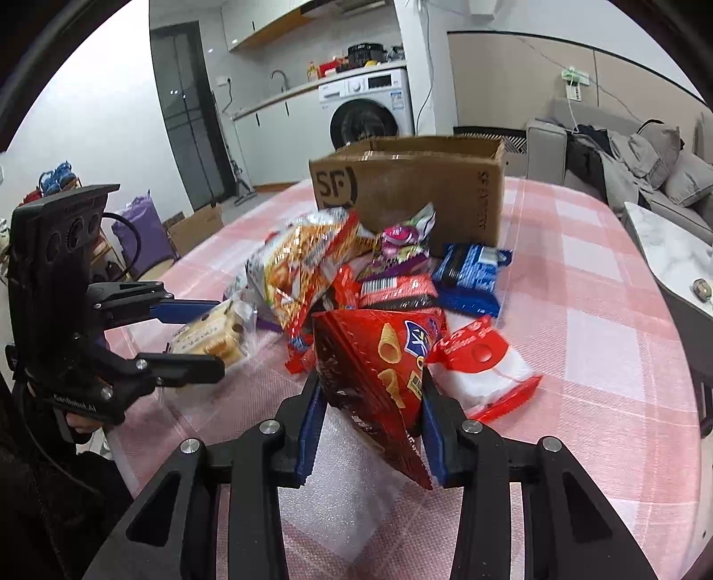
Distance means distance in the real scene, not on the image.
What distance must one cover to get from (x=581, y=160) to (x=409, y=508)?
1559 millimetres

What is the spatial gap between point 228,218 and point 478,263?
268.4cm

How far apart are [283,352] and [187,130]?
3078mm

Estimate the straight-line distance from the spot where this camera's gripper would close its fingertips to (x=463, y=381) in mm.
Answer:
57

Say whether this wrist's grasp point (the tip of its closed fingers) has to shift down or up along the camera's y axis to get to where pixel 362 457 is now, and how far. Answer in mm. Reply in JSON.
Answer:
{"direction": "down", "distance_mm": 51}

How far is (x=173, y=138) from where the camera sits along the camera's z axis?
70.49 inches

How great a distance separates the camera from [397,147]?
1.245 ft

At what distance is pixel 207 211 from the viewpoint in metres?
1.42

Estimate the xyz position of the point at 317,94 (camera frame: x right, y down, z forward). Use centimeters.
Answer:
(-40.1, -168.2, 161.8)

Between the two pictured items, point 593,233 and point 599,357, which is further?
point 593,233

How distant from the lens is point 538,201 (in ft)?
1.31

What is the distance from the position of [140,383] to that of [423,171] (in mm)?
277

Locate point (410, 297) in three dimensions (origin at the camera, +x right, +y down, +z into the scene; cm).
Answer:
(3.0, -0.9, 19.4)

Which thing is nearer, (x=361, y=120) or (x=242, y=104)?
(x=361, y=120)

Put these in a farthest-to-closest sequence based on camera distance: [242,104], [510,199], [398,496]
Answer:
1. [242,104]
2. [510,199]
3. [398,496]

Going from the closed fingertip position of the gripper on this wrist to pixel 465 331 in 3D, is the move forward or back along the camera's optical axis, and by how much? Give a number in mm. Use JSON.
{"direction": "forward", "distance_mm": 42}

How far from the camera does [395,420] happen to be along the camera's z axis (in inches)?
3.56

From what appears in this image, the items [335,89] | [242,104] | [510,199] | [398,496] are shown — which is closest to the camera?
[398,496]

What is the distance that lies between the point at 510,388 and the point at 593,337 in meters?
0.12

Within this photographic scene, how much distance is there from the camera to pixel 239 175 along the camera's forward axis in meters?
2.54

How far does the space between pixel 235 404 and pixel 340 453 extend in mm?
91

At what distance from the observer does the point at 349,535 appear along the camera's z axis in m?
0.11

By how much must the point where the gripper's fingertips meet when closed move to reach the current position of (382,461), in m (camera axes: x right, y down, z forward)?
(0.007, 0.052, 0.013)

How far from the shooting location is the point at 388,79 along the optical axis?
4.261 feet

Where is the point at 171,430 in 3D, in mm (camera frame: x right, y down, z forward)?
(-161, 98, 164)

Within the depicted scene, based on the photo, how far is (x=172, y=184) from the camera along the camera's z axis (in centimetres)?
143.2

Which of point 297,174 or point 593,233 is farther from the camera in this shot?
point 297,174
